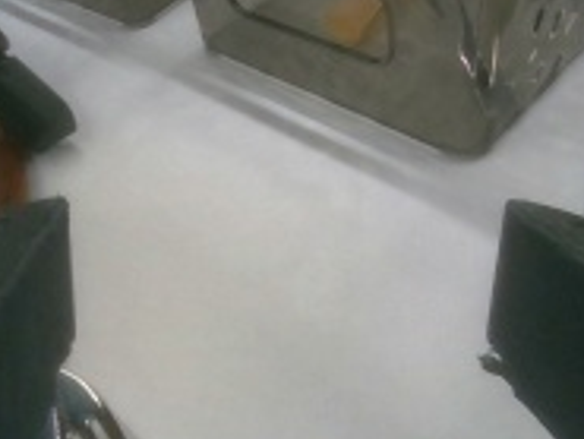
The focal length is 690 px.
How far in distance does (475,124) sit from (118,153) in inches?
5.65

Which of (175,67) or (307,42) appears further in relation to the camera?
(175,67)

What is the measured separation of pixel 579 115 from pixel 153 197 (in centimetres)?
16.4

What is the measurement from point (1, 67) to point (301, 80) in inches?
4.93

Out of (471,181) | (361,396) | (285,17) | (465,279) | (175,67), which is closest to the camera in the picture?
(361,396)

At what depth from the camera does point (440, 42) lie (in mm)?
226

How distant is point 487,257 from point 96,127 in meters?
0.175

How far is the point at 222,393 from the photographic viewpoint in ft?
0.675

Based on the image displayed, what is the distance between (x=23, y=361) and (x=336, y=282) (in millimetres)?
157

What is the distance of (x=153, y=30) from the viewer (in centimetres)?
35.0

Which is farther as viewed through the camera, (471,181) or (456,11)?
(471,181)

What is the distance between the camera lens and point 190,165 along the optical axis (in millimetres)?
276

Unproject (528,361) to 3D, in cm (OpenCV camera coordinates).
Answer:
(3.2, 2.0, 9.9)

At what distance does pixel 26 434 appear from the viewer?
80mm

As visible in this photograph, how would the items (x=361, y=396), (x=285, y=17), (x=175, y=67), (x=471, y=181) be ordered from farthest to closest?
(x=175, y=67) > (x=285, y=17) > (x=471, y=181) > (x=361, y=396)

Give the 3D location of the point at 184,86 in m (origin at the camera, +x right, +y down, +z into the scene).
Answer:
(-0.050, -0.062, 0.313)

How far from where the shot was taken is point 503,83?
24.2 cm

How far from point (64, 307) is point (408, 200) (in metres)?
0.172

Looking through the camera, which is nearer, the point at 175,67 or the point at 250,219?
the point at 250,219

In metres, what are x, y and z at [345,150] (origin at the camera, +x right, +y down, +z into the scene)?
(0.020, -0.027, 0.271)

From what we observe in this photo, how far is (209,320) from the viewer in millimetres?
224

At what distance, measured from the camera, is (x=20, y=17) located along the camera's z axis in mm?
380

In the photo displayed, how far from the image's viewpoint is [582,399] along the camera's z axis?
0.089 metres
